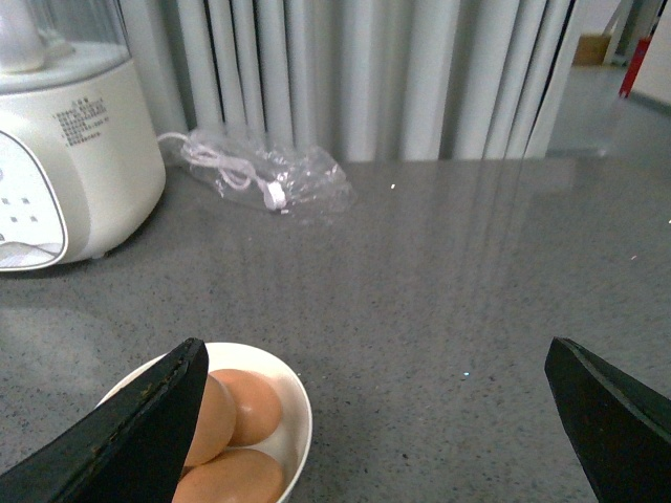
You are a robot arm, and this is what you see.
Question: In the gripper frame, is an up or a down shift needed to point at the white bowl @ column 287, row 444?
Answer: Down.

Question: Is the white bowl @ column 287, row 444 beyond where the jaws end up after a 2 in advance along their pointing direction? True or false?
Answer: True.

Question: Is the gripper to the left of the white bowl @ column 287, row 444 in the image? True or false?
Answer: False.

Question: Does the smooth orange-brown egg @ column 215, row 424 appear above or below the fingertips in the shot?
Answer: Below.

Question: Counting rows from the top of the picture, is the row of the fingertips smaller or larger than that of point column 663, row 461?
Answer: Smaller.

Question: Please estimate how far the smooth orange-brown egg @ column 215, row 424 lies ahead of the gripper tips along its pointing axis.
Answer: Approximately 54 mm.

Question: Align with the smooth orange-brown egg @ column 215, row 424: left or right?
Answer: Left.

